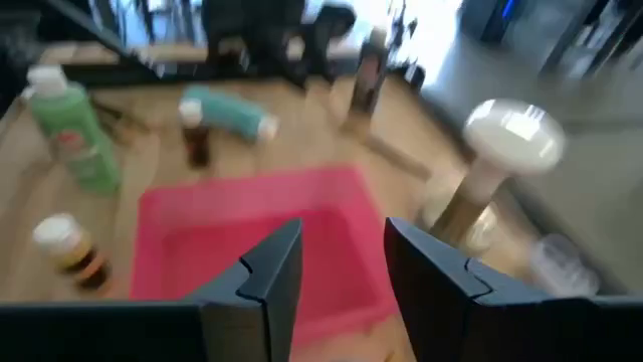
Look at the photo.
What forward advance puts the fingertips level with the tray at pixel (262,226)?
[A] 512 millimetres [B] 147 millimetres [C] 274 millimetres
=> [C]
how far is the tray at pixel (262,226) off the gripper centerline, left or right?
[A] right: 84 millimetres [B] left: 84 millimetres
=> [B]
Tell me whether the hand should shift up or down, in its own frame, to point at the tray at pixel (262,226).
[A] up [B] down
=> [B]
